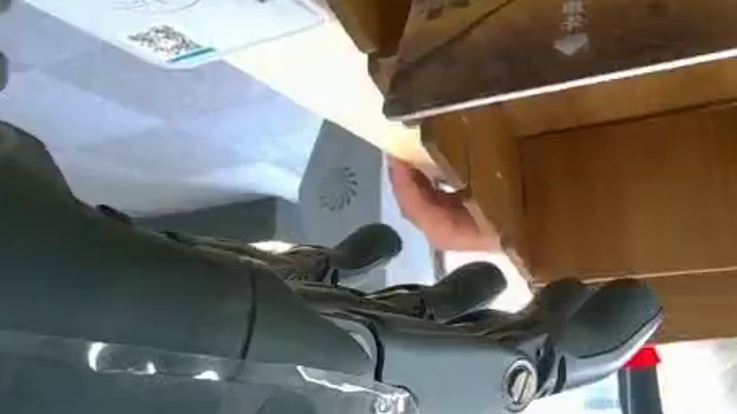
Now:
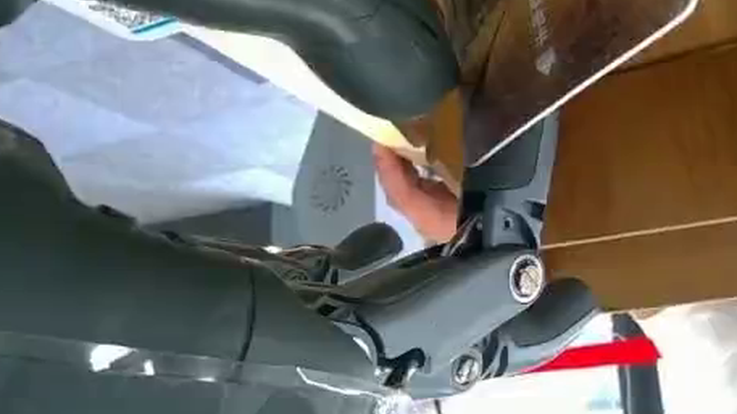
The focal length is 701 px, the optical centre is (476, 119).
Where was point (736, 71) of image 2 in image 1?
out of view
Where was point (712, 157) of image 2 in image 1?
[725, 208]
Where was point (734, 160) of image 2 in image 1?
out of view
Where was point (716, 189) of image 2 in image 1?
[729, 239]
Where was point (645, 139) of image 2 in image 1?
[662, 188]
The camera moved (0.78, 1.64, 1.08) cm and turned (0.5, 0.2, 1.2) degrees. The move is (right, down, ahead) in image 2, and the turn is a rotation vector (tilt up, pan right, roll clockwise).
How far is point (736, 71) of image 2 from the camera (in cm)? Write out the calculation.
Match in image 1: out of view, so can't triangulate
Estimated depth ≈ 20.7 cm
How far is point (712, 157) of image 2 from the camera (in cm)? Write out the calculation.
Match in image 1: (725, 208)
Lens distortion: small
With the camera's turn undone = (725, 208) rotated by (-0.5, -0.2, -1.2) degrees = (724, 209)
Shift in y = 209 - 157 = 52 px
Pixels from centre = 209 - 119 = 90 px
Depth = (focal length × move down - pixels from centre × move ahead) / shift = (701 × 1.64 - 90 × 1.08) / 52 = (1149.64 - 97.2) / 52 = 1052.44 / 52 = 20.2 cm
